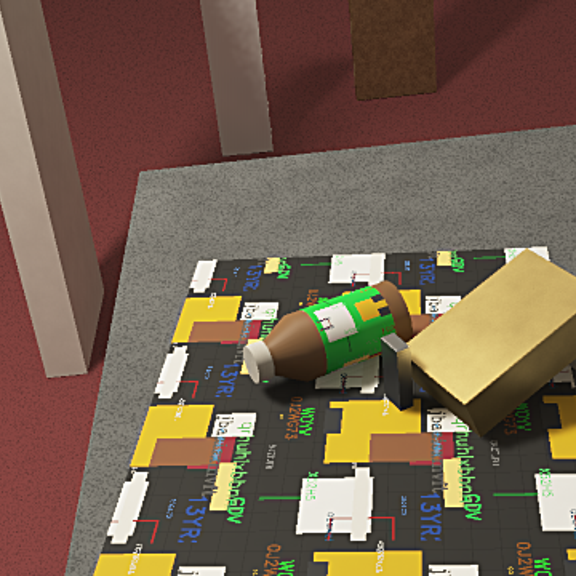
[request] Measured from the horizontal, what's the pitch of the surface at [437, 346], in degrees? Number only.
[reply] 20
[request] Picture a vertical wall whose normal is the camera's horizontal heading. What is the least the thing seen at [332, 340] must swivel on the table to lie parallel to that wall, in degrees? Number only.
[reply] 26
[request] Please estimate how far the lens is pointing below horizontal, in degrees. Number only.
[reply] 31
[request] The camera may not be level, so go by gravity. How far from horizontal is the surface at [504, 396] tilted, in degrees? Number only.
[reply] 90
